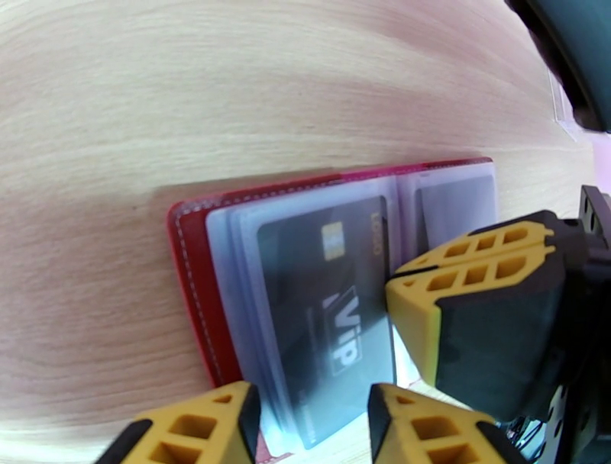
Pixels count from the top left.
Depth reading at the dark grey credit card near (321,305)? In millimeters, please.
102 millimeters
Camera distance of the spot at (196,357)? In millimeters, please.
93 millimeters
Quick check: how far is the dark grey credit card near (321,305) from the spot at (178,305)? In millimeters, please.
45 millimeters
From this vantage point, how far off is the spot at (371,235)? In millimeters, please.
112 millimeters
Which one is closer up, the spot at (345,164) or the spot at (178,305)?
the spot at (178,305)
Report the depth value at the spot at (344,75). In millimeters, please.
106 millimeters
